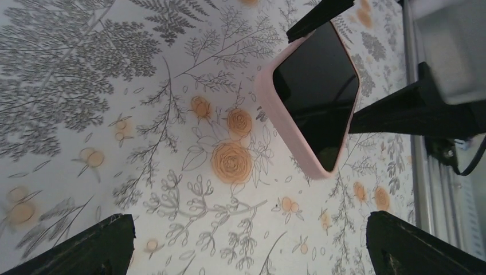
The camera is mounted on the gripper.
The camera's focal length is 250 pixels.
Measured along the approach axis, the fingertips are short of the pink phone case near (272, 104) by 0.05 m.
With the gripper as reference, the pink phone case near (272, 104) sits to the right.
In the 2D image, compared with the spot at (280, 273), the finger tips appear higher.
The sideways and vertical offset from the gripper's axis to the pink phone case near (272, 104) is 0.01 m to the right and 0.03 m up.
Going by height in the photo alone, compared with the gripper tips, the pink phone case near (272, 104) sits higher.
